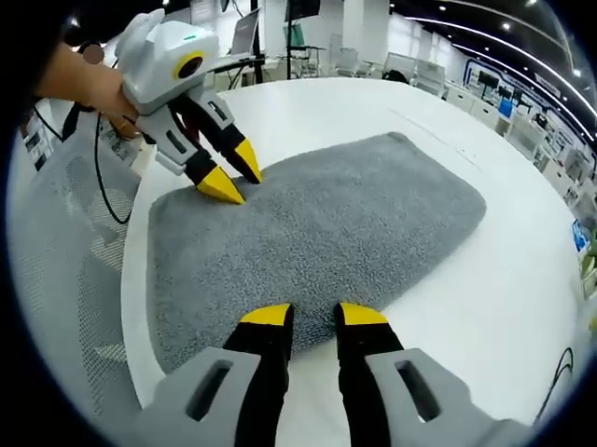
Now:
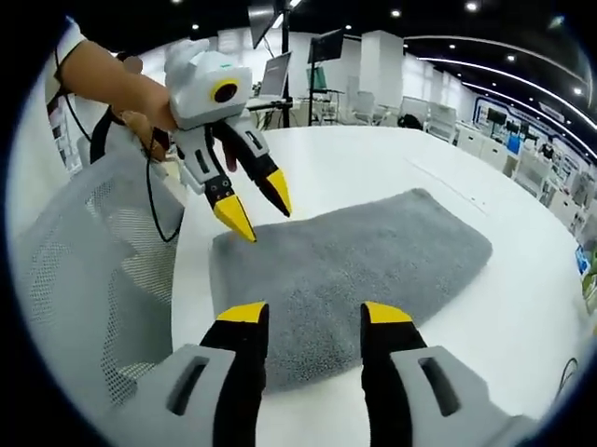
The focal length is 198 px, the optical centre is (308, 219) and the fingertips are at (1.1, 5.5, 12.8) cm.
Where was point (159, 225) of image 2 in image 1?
[111, 208]
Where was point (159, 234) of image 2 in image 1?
[112, 216]
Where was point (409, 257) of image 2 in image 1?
[378, 211]
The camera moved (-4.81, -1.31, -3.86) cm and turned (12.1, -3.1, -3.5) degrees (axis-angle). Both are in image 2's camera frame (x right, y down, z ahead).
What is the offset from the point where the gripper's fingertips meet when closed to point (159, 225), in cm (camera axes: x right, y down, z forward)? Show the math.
Same point in image 1: (111, 208)
Lens distortion: too large to triangulate
Depth: about 23.7 cm
Right of the camera: about -22.6 cm
Down from the camera: about 1.0 cm
Offset = (right, down, depth) - fingertips = (-22.6, 1.0, 23.7) - (1.1, 5.5, 12.8) = (-23.7, -4.5, 10.9) cm
Would closing now pinch that exact spot? no
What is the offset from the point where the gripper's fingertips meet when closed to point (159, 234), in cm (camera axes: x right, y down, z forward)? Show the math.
Same point in image 1: (112, 216)
Lens distortion: too large to triangulate
Depth: about 23.2 cm
Right of the camera: about -22.2 cm
Down from the camera: about 2.2 cm
Offset = (right, down, depth) - fingertips = (-22.2, 2.2, 23.2) - (1.1, 5.5, 12.8) = (-23.3, -3.3, 10.4) cm
Would closing now pinch that exact spot? no
